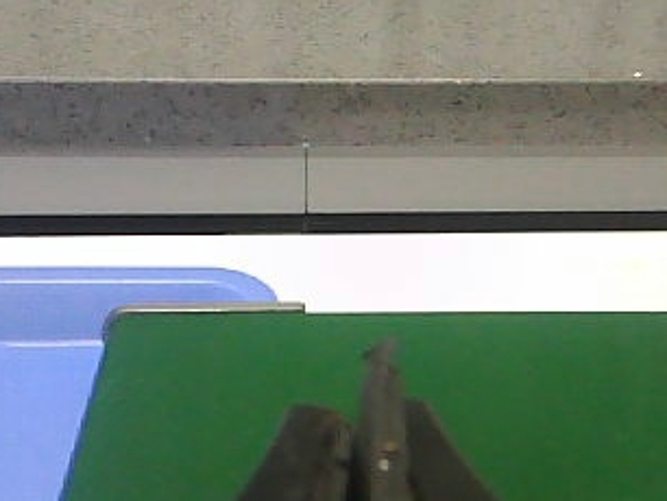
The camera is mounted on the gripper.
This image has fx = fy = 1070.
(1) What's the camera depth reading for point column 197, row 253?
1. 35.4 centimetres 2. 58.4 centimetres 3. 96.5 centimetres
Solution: 2. 58.4 centimetres
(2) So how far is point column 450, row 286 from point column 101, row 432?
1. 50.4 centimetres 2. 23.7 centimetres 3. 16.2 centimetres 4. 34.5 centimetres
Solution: 2. 23.7 centimetres
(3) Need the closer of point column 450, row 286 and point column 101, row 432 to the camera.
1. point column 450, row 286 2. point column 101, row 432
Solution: 2. point column 101, row 432
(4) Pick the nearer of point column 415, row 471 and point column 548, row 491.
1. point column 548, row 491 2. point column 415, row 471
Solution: 2. point column 415, row 471
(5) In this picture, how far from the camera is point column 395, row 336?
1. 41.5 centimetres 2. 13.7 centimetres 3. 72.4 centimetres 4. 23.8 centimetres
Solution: 1. 41.5 centimetres
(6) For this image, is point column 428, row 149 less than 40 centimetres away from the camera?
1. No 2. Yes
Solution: 1. No
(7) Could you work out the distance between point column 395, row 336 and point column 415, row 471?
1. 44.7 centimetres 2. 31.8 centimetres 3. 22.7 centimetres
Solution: 2. 31.8 centimetres
